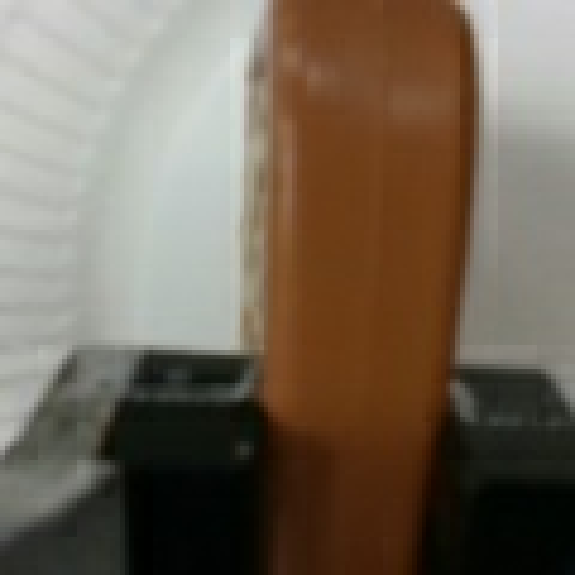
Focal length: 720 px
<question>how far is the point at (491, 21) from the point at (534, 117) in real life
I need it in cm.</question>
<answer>2.1 centimeters</answer>
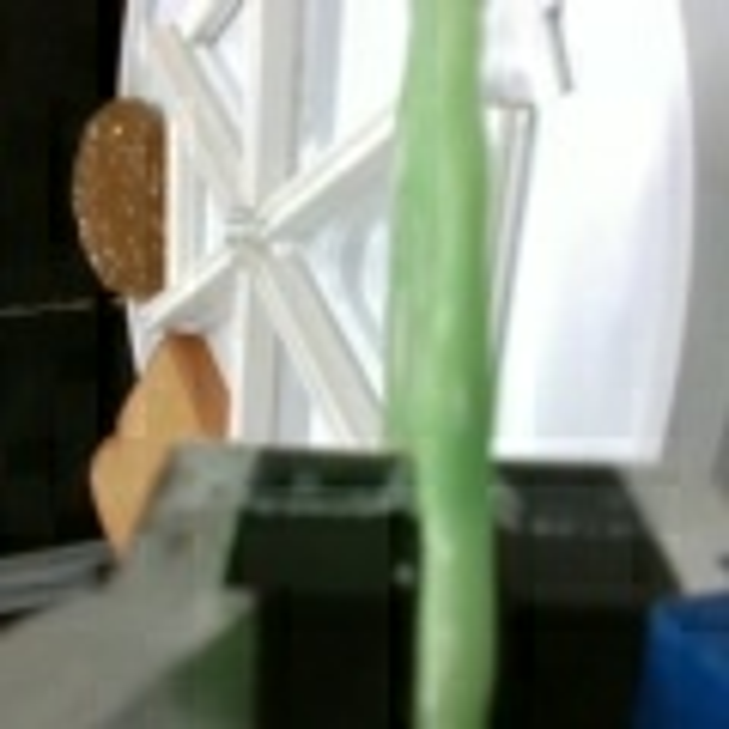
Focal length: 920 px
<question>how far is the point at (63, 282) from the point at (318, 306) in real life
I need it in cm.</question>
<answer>51.3 centimeters</answer>
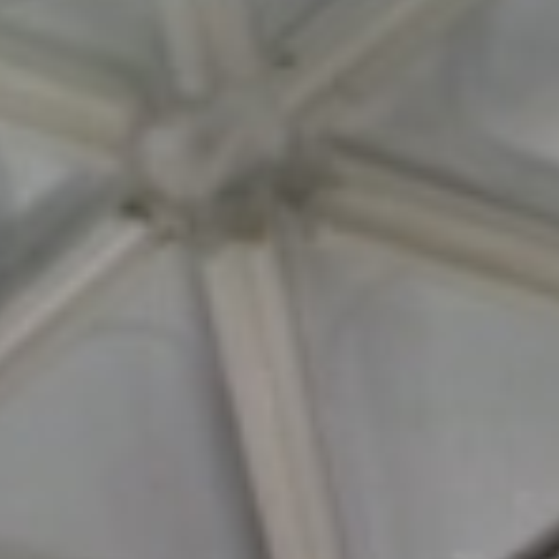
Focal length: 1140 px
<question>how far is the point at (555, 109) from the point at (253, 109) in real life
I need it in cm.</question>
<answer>3.8 centimeters</answer>
